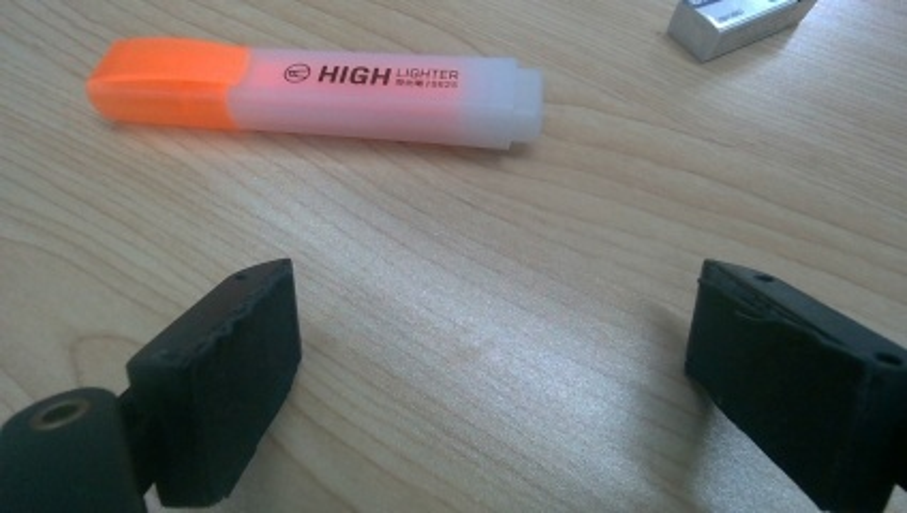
The width of the orange highlighter seen at x=311, y=90 is 0.9 inches.
The longest measurement of the orange highlighter seen at x=311, y=90 is around 4.7 inches.
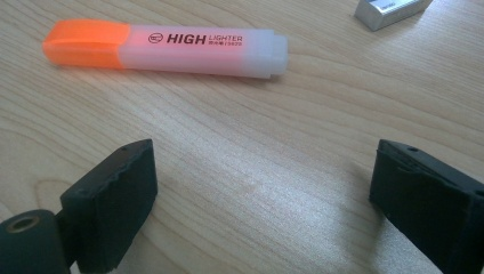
The width of the highlighter seen at x=166, y=46 is 0.9 inches.
The longest measurement of the highlighter seen at x=166, y=46 is around 4.7 inches.
